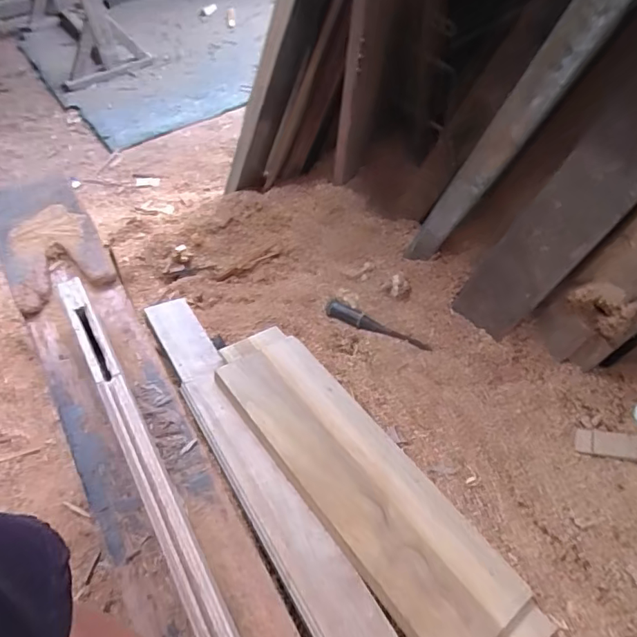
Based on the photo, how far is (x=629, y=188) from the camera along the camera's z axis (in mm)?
764

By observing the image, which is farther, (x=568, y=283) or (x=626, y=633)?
(x=568, y=283)

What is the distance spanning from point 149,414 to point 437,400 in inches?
21.39

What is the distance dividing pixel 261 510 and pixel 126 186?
183.8 cm

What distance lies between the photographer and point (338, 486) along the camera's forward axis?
813mm

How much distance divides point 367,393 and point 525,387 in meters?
0.306

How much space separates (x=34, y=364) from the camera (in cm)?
162.1

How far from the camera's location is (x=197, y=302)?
58.64 inches

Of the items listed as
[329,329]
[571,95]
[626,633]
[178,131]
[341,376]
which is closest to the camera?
[626,633]

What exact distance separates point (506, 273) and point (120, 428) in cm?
74.0

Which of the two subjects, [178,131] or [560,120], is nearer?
[560,120]

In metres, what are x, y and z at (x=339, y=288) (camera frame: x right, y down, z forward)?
(0.052, -0.074, 1.221)

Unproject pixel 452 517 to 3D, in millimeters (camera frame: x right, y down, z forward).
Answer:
(222, 330, 828)

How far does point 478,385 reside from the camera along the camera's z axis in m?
1.001

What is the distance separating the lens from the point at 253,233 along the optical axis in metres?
1.551

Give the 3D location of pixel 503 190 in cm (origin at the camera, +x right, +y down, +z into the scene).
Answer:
(36.8, -25.5, 99.3)

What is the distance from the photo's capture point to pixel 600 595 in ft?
2.481

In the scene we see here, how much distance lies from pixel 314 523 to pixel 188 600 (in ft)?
0.947

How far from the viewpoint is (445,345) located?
106.7 cm

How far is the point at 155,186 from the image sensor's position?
7.169ft

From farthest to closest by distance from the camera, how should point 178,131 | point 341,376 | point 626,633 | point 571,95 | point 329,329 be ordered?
1. point 178,131
2. point 329,329
3. point 341,376
4. point 571,95
5. point 626,633

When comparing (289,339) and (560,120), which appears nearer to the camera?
(560,120)

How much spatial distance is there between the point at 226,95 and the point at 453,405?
2.141 metres
